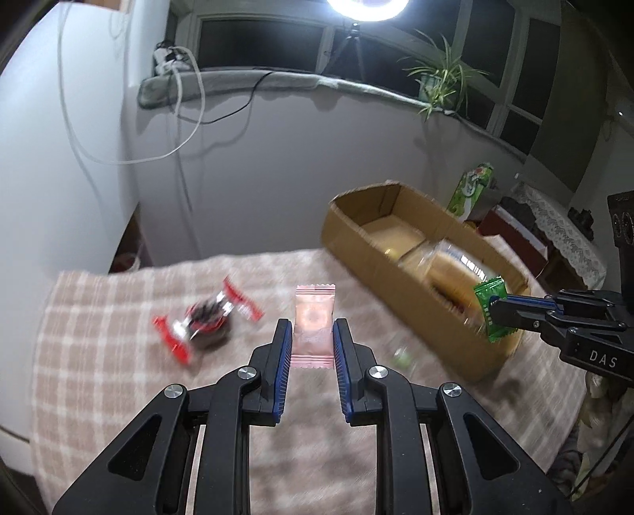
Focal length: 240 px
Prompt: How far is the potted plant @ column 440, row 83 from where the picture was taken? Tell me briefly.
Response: Estimated at 460 mm.

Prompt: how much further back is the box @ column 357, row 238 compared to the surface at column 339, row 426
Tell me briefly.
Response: Estimated 81 mm.

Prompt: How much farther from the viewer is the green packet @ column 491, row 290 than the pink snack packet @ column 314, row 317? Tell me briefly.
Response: Close to 27 mm.

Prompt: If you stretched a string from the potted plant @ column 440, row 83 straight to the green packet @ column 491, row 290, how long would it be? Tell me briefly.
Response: Somewhere around 633 mm.

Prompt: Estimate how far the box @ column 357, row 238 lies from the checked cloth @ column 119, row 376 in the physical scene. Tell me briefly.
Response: Roughly 261 mm in a straight line.

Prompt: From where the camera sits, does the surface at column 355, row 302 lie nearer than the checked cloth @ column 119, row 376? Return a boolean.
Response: False

